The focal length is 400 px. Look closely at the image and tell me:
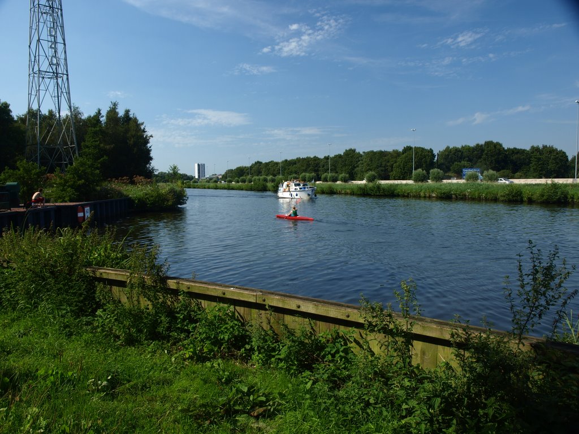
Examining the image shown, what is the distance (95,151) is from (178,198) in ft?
34.2

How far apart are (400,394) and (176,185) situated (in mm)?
47007

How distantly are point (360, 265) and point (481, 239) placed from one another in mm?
9869

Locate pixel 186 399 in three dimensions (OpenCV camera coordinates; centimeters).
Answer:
(-101, 178, 389)

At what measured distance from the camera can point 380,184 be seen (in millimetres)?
69812

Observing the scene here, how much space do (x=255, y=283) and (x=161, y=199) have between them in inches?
1290

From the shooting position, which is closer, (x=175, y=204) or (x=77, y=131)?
(x=175, y=204)

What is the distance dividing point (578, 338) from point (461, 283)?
20.9 feet

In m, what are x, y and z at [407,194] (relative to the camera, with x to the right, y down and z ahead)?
(19.17, -3.61, 64.44)

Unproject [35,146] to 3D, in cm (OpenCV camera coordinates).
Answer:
(-2497, -697, 3912)

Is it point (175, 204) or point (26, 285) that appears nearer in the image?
point (26, 285)

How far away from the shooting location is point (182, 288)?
5.89 m

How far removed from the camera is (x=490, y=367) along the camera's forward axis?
3.29 metres

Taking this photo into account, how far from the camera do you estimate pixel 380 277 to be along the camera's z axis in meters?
13.7

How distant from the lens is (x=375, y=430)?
333 centimetres

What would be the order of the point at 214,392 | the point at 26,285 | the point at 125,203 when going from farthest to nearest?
the point at 125,203 > the point at 26,285 > the point at 214,392

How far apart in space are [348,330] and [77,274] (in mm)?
4601

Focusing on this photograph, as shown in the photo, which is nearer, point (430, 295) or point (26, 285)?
point (26, 285)

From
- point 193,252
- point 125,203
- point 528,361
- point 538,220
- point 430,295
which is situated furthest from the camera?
point 125,203

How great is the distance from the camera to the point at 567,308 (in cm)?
1057

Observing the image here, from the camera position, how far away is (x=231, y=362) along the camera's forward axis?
4.93 metres

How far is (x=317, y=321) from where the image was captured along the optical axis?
16.5 ft

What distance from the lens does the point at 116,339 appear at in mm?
5594
